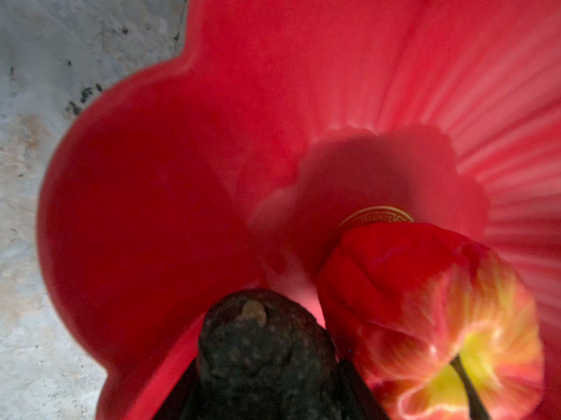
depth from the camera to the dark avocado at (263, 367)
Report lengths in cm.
6.7 cm.
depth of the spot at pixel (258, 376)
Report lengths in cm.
6.7 cm.
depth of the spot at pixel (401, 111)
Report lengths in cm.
12.0 cm.
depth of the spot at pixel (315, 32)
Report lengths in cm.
8.3 cm.
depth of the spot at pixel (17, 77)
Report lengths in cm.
9.5 cm.
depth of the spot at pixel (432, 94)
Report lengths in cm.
11.7 cm.
